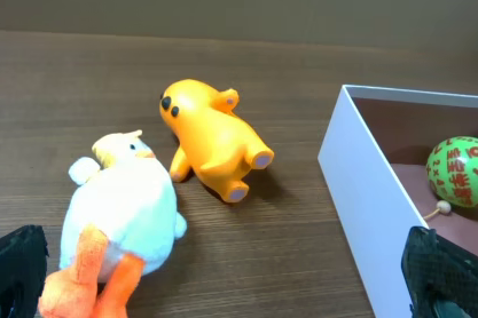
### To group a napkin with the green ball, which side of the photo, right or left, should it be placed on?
Right.

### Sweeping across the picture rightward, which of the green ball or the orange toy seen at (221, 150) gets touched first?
The orange toy.

